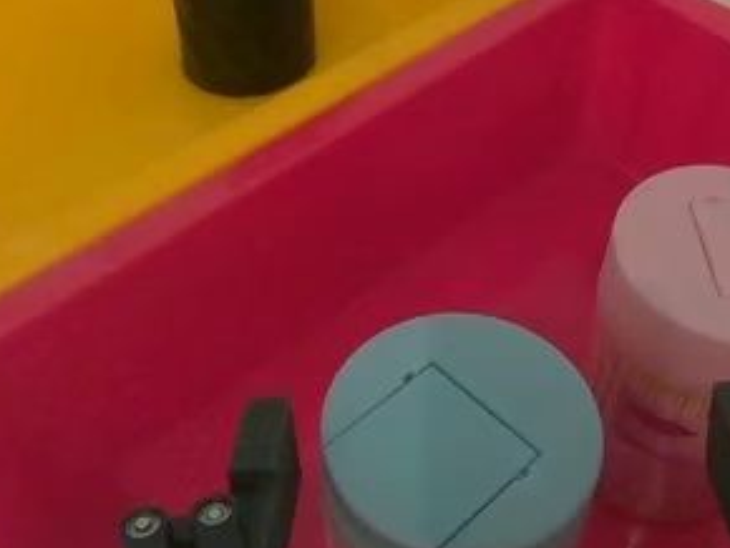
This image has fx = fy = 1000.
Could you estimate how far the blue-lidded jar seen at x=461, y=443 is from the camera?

17.3 centimetres

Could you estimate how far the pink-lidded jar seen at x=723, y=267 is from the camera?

19.8 centimetres

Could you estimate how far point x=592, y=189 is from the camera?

32.4 centimetres

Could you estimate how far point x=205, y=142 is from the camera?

24.2 centimetres

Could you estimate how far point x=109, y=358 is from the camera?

23.3 centimetres

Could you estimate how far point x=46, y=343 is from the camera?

21.7 centimetres

